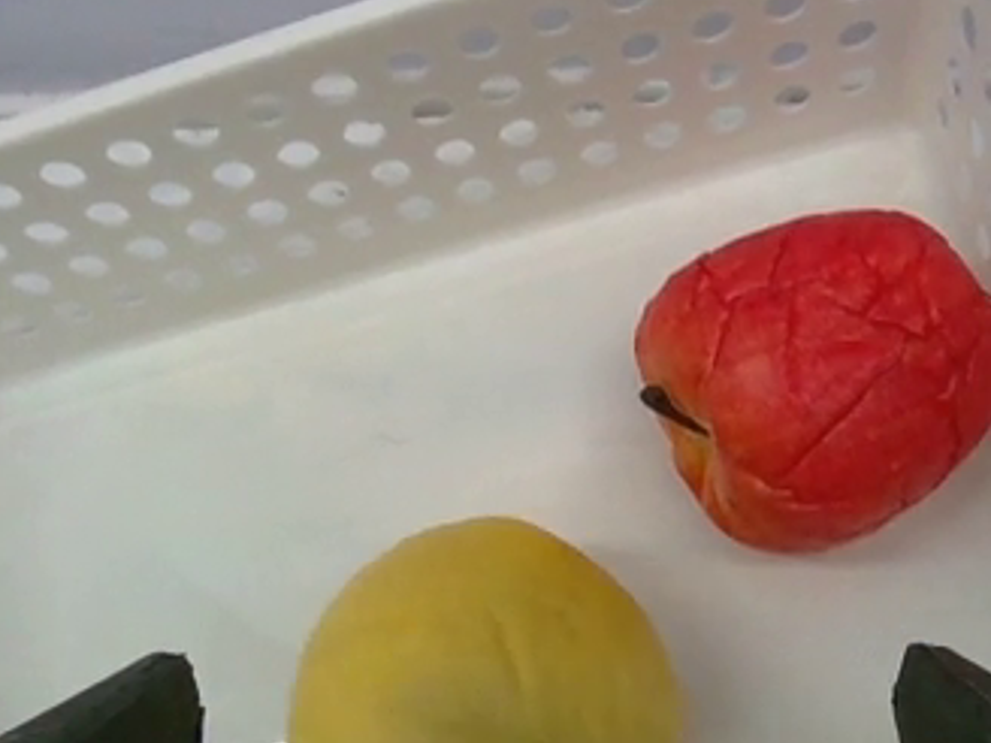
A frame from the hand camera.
**Left or right: which way does the pear travel to reach the apple in this shot?
A. left
B. right**
B. right

**If the fingers spread to 13cm, is the apple too wide for them?
A. No
B. Yes**
A. No

**To reach the pear in this image, which way should the apple go vertically?
A. up
B. down**
B. down

